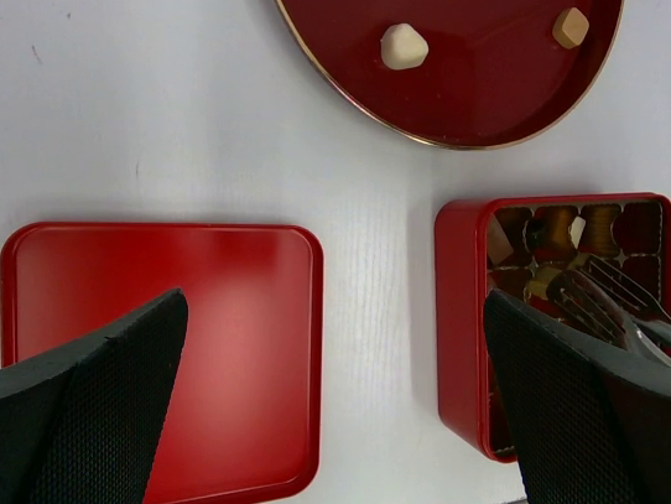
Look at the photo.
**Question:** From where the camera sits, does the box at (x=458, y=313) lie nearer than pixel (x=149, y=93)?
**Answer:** no

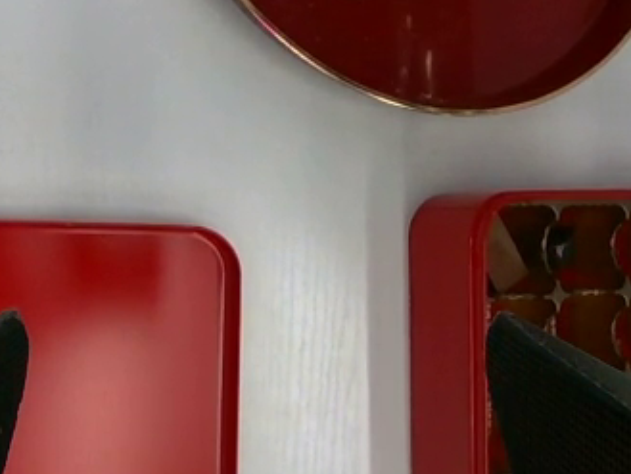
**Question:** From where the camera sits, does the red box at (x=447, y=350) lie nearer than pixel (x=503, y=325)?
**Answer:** no

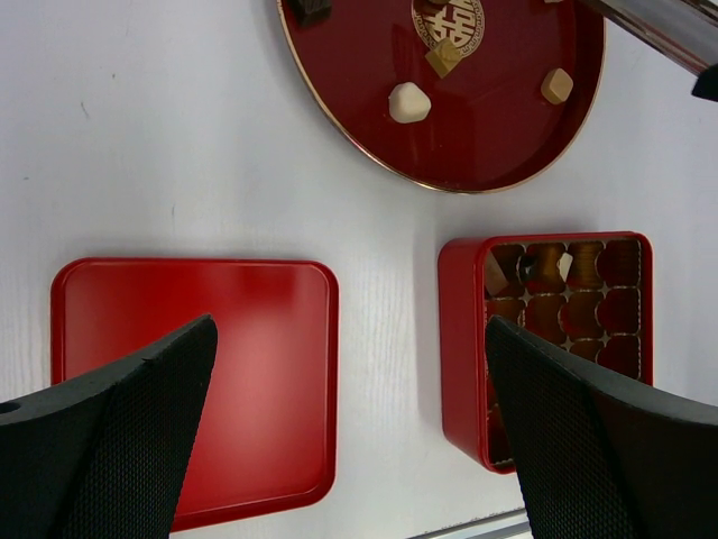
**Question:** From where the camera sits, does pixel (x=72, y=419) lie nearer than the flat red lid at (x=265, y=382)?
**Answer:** yes

